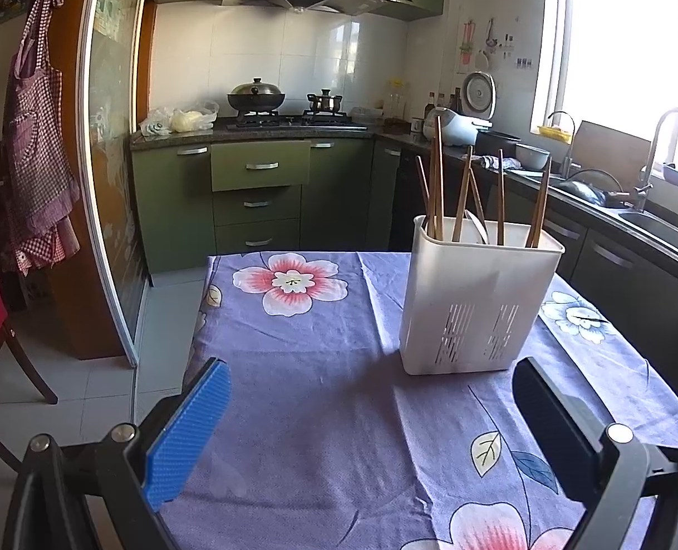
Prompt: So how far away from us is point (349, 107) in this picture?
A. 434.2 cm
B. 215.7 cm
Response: B.

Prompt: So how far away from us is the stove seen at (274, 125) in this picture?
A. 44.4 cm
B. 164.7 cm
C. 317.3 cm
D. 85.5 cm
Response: B.

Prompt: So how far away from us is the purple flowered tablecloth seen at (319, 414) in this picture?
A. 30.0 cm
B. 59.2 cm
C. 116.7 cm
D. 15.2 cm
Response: A.

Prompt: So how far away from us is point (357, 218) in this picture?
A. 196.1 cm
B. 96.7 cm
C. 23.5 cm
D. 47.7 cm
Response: A.

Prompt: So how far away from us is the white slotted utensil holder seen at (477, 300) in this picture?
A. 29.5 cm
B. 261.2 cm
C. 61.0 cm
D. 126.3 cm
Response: A.

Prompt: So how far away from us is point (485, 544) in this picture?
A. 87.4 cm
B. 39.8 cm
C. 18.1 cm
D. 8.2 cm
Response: C.

